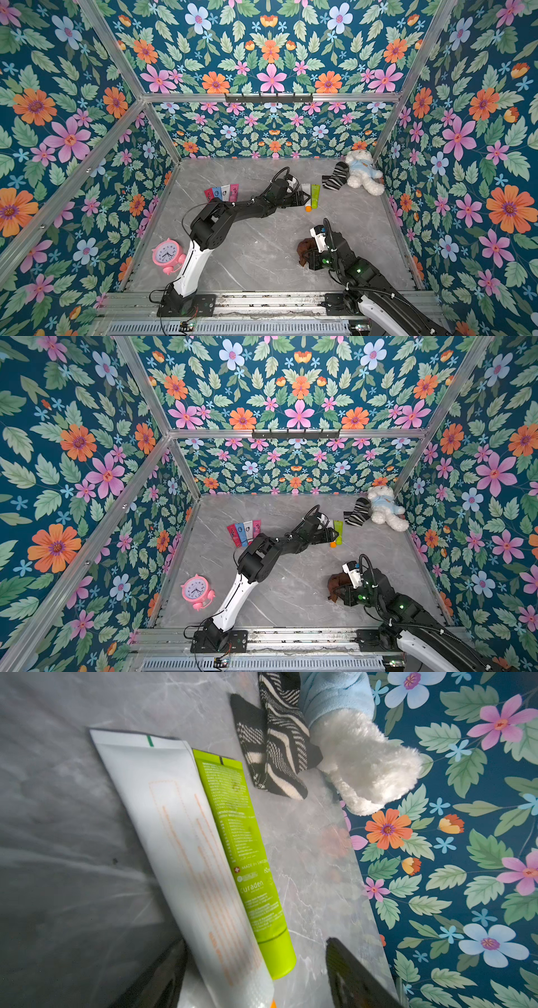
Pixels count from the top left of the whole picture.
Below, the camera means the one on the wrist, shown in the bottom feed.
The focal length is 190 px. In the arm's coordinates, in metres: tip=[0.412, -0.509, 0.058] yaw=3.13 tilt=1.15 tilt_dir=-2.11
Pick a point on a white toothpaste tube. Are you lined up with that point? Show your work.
White toothpaste tube: at (187, 860)
Where the gripper would land if it went straight down: (250, 946)
Error right in the picture ≈ -0.039 m
Error up in the picture ≈ 0.036 m
Picture right, in the arm's axes = (cos(yaw), sin(yaw)) = (cos(3.13), sin(3.13)) = (-1.000, 0.012)
Picture up, in the arm's axes = (-sin(yaw), cos(yaw)) = (-0.012, -1.000)
Move = error right × picture right + error up × picture up = -0.039 × (-1.000, 0.012) + 0.036 × (-0.012, -1.000) = (0.039, -0.036) m
New position = tip + move = (0.412, -0.509) + (0.039, -0.036) = (0.451, -0.545) m
Distance to move = √(0.039² + (-0.036)²) = 0.053 m
Lined up (within 0.02 m)? 0.053 ≥ 0.02, so no
